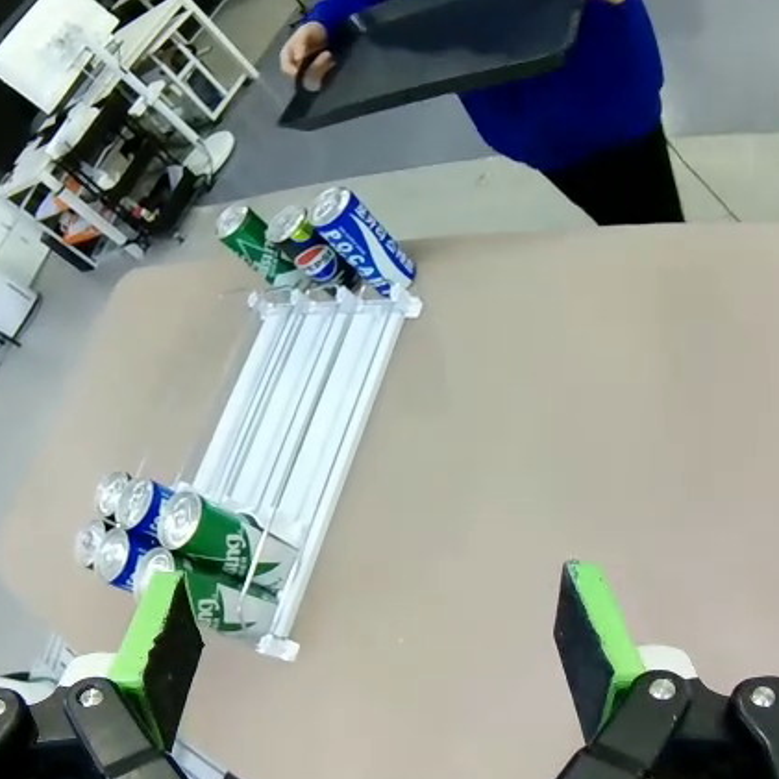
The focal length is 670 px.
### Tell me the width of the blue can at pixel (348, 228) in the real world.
4.9 cm

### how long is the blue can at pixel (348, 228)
13.2 cm

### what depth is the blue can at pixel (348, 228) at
65.5 cm

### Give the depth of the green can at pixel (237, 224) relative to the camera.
74.0 cm

